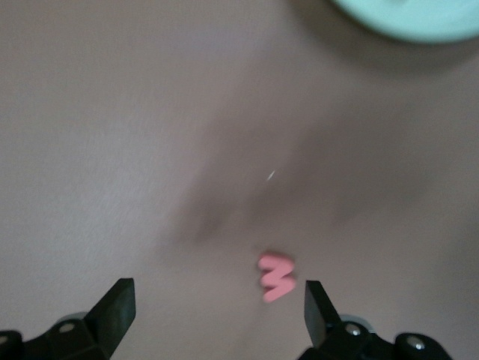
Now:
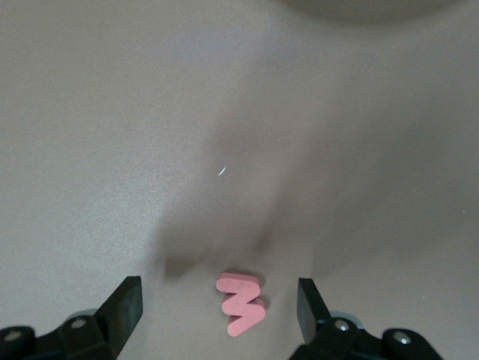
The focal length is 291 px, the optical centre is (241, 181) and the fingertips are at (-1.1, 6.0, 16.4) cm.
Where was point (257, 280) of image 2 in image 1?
[289, 260]
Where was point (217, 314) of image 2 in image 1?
[254, 286]
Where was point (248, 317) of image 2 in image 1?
[281, 288]
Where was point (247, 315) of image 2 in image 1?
[280, 286]
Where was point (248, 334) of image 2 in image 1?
[280, 302]
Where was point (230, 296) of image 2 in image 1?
[268, 272]
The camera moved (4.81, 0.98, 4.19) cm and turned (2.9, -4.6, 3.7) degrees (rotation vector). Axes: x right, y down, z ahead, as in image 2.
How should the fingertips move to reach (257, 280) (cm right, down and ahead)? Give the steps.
Same point in image 1: (289, 260)
Lens distortion: small
With the camera's turn undone = (289, 260) rotated by (-2.9, 4.6, -3.7) degrees = (320, 273)
Shift in x = 320 - 257 = 63 px
Pixels from centre = 320 - 241 = 79 px
Depth = (focal length × move right - pixels from centre × move ahead) / shift = (291 × 4.81 - 79 × 4.19) / 63 = (1399.71 - 331.01) / 63 = 1068.7 / 63 = 17.0 cm
Right of the camera = (x - centre x) × depth / focal length = (257 - 241) × 17.0 / 291 = 0.9 cm
Down from the camera = (y - centre y) × depth / focal length = (280 - 181) × 17.0 / 291 = 5.8 cm
From the fingertips = (right, down, depth) - fingertips = (0.9, 5.8, 17.0) - (-1.1, 6.0, 16.4) = (2.0, -0.2, 0.6) cm
Between the fingers? maybe
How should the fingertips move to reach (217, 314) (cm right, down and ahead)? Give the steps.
Same point in image 1: (254, 286)
Lens distortion: small
With the camera's turn undone = (254, 286) rotated by (-2.9, 4.6, -3.7) degrees = (285, 302)
Shift in x = 285 - 217 = 68 px
Pixels from centre = 285 - 241 = 44 px
Depth = (focal length × move right - pixels from centre × move ahead) / shift = (291 × 4.81 - 44 × 4.19) / 68 = (1399.71 - 184.36) / 68 = 1215.35 / 68 = 17.9 cm
Right of the camera = (x - centre x) × depth / focal length = (217 - 241) × 17.9 / 291 = -1.5 cm
Down from the camera = (y - centre y) × depth / focal length = (314 - 181) × 17.9 / 291 = 8.2 cm
From the fingertips = (right, down, depth) - fingertips = (-1.5, 8.2, 17.9) - (-1.1, 6.0, 16.4) = (-0.4, 2.2, 1.5) cm
Between the fingers? no
